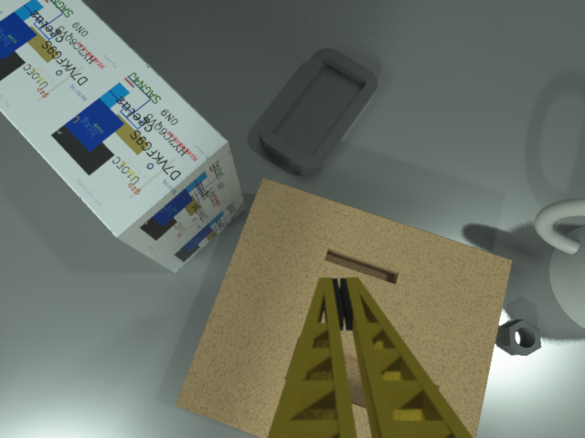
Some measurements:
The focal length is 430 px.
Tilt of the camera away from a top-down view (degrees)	15
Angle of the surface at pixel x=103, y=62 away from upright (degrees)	90
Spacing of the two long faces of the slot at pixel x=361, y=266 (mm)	8
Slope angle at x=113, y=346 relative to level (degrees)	0
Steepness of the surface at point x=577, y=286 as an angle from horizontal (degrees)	90
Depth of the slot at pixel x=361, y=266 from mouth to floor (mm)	9
